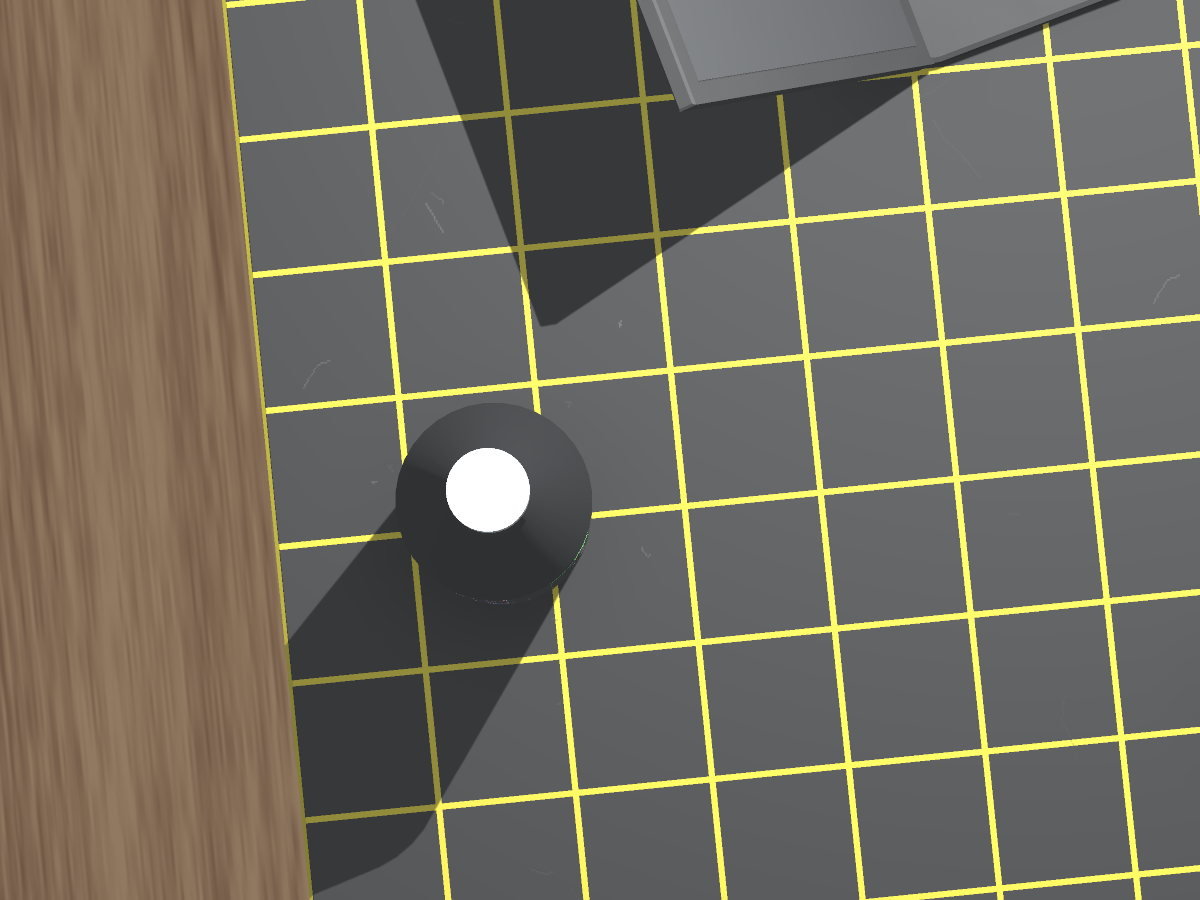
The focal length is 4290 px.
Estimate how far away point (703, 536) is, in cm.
183.8
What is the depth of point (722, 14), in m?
1.694
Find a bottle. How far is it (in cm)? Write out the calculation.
Position in the image: (494, 503)
Opposite edges: (493, 403), (493, 604)
Size in the image = 604 - 403 = 201 px
Real size: about 7.7 cm
Depth = focal length * real size / size in the image = 4290 * 7.7 / 201 = 164.3 cm
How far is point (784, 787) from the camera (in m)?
1.833
